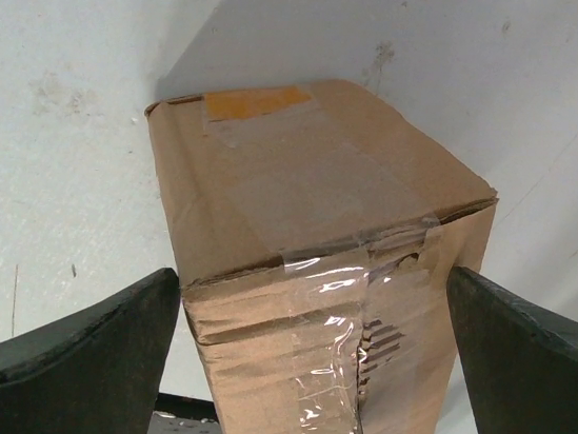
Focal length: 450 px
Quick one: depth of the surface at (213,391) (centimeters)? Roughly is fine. 14cm.
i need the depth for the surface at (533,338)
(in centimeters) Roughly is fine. 9cm.
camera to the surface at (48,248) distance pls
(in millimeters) 235mm.
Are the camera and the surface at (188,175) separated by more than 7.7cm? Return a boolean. True
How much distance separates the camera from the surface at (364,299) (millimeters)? 134mm.
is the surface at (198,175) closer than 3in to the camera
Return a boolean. False
